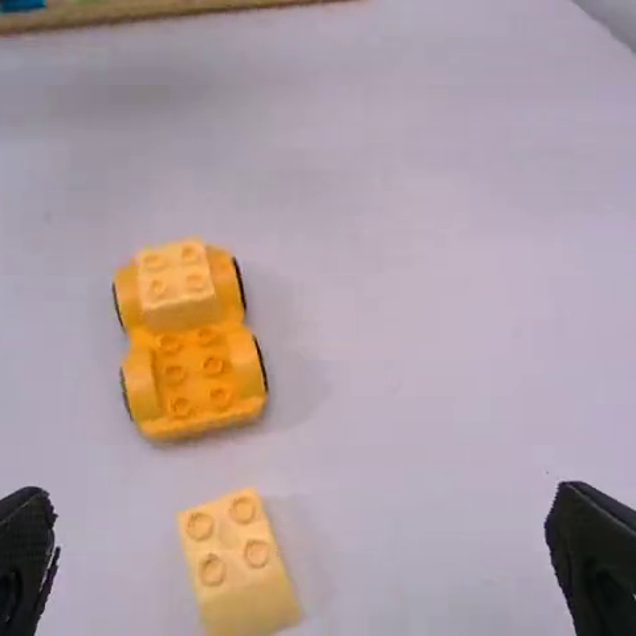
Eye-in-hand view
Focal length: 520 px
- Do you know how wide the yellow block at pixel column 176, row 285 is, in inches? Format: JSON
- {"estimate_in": 1.6}
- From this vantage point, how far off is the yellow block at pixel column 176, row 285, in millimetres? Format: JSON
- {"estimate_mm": 227}
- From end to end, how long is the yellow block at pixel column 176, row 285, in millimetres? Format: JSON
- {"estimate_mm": 58}
